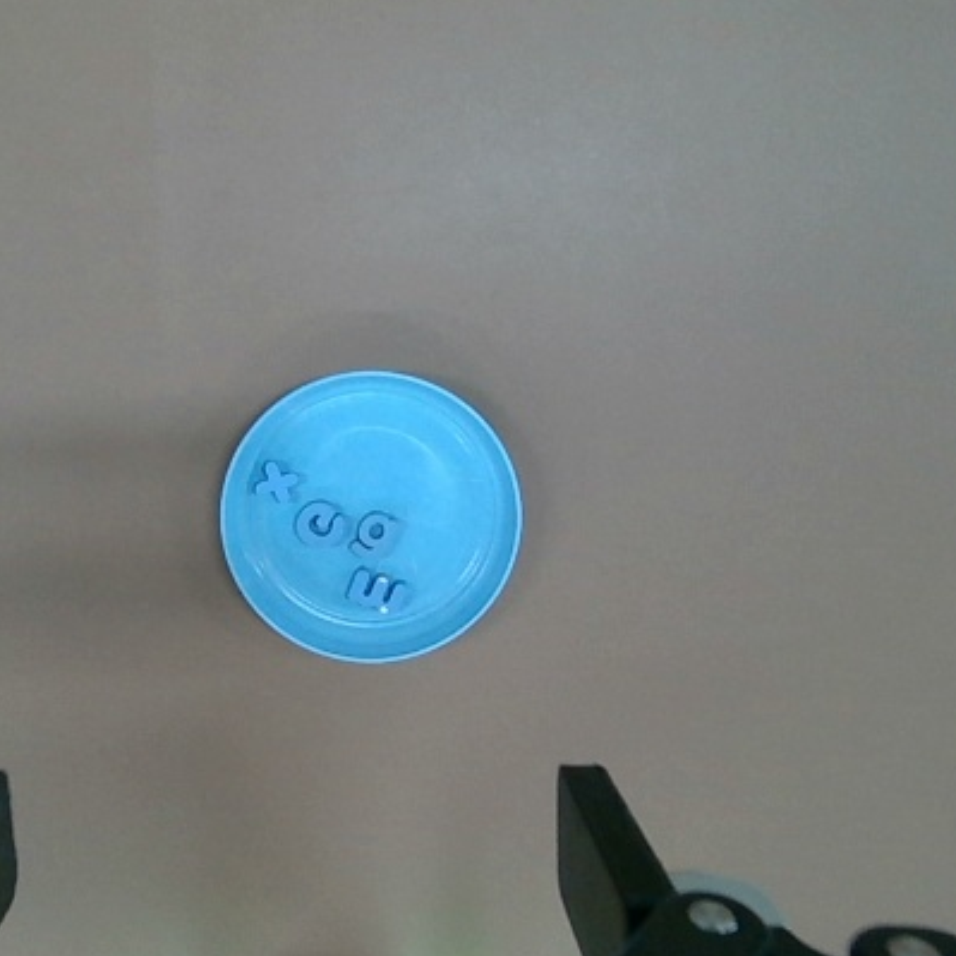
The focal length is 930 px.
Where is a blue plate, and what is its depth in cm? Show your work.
Location: (370, 489)
Edge pixels: (221, 517), (521, 517)
Size in pixels = 521 - 221 = 300 px
Physical size ≈ 19.8 cm
Distance from the camera = focal length × physical size / size in pixels = 930 × 19.8 / 300 = 61.4 cm
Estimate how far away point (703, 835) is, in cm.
67.0
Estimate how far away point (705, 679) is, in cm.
64.9
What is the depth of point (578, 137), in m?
0.588
